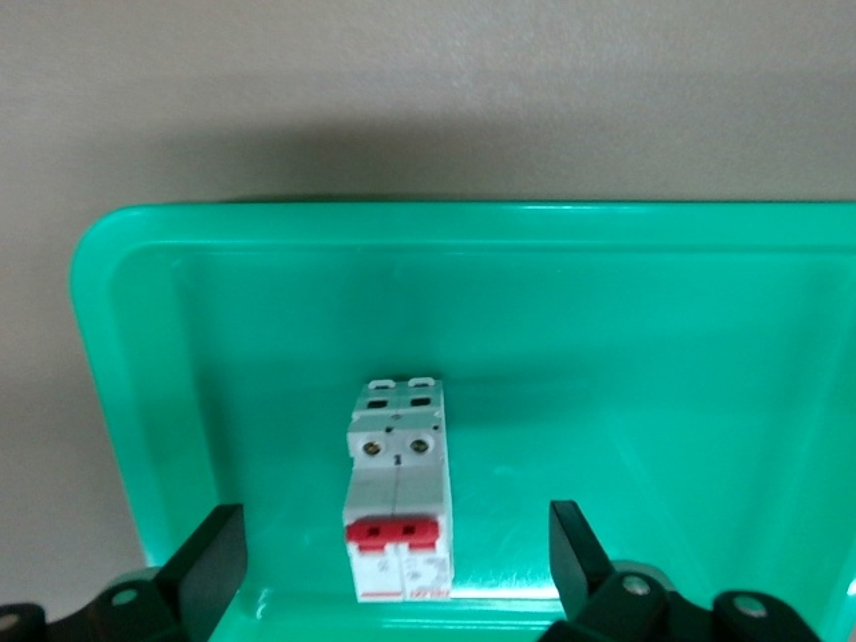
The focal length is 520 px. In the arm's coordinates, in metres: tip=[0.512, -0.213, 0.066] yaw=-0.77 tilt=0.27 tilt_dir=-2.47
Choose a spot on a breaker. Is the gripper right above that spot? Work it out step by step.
Breaker: at (396, 470)
Spot straight below the gripper: (403, 453)
Error right in the picture ≈ -0.003 m
Error up in the picture ≈ -0.006 m
Picture right, in the arm's axes = (cos(yaw), sin(yaw)) = (cos(-0.77), sin(-0.77)) = (0.718, -0.696)
Picture up, in the arm's axes = (-sin(yaw), cos(yaw)) = (0.696, 0.718)
Move = error right * picture right + error up * picture up = -0.003 * (0.718, -0.696) + (-0.006) * (0.696, 0.718) = (-0.006, -0.002) m
Goal = tip + move = (0.512, -0.213) + (-0.006, -0.002) = (0.506, -0.215) m
Distance to move = sqrt((-0.006)^2 + (-0.002)^2) = 0.006 m
Lined up (within 0.02 m)? 0.006 < 0.02, so yes
